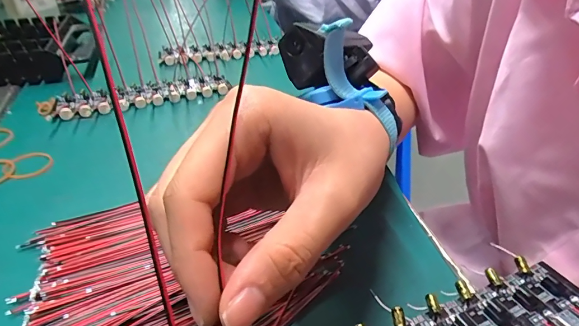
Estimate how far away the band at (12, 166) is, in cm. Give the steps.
Edges: (1, 171), (53, 160)
Real span: about 4.0 cm
Span in the image = sqrt((53 - 1)^2 + (171 - 160)^2) = 53 px
Focal length: about 390 px
Depth = focal length * real span / span in the image = 390 * 4.0 / 53 = 29.4 cm
